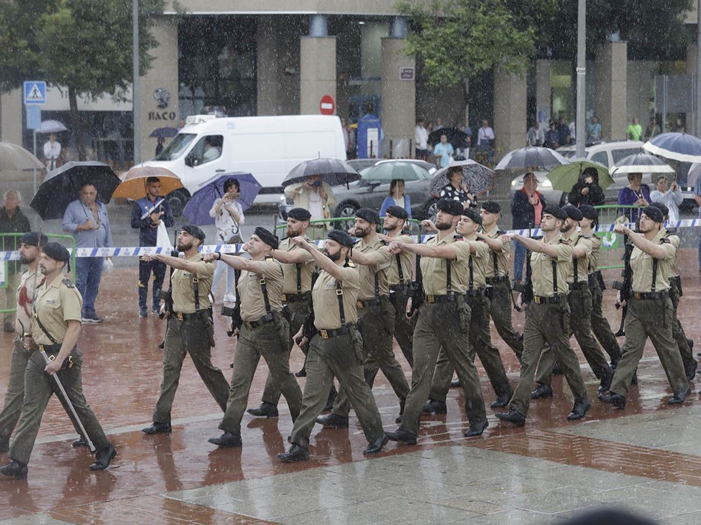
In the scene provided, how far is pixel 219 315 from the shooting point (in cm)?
1651

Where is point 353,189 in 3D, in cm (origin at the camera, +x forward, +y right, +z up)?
(2730, 7, 157)

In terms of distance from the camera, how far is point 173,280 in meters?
10.3

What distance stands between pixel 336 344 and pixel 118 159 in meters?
36.6

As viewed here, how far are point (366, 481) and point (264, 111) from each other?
38301 mm

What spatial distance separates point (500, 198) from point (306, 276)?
2216cm

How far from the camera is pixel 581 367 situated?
13.4m

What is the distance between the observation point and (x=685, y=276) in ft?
65.9

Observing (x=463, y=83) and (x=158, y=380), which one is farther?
(x=463, y=83)

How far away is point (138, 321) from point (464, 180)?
4.50 m

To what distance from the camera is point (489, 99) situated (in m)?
47.0

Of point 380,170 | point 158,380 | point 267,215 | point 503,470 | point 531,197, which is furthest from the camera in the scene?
point 267,215

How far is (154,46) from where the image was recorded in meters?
38.5

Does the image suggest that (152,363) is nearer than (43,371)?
No

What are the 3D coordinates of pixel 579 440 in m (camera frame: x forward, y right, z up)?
(9.90, 1.78, -1.39)

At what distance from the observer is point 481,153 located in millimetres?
41500

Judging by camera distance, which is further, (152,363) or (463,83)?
(463,83)

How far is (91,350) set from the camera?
46.4 ft

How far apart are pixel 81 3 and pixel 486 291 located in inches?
1101

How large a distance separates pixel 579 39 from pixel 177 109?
17404 millimetres

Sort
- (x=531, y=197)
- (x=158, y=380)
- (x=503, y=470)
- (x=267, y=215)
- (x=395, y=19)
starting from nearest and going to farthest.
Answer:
(x=503, y=470) < (x=158, y=380) < (x=531, y=197) < (x=267, y=215) < (x=395, y=19)

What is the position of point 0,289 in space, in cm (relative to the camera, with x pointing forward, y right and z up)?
(1521, -418, -32)

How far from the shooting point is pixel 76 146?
145ft
